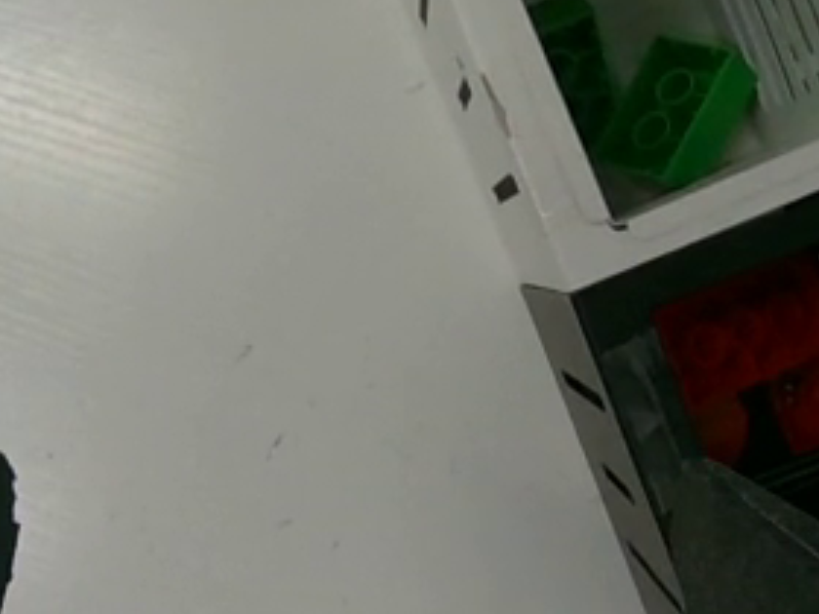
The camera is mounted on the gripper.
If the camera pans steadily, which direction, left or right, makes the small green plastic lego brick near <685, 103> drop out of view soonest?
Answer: left
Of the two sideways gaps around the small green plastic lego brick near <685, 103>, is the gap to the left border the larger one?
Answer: yes
